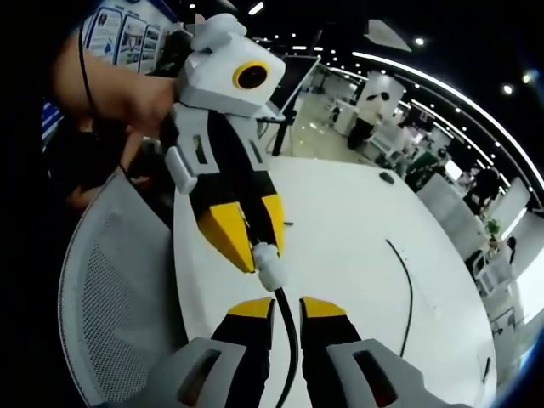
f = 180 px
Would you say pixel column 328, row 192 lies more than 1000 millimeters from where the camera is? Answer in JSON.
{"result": false}
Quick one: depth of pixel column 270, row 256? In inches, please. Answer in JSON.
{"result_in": 4.6}
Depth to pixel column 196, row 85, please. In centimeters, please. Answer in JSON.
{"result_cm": 9.3}
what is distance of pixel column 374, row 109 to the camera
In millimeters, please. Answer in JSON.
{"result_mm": 2628}
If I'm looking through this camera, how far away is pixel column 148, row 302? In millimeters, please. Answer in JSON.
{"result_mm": 200}
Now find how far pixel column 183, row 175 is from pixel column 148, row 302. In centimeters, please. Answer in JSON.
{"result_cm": 24.6}
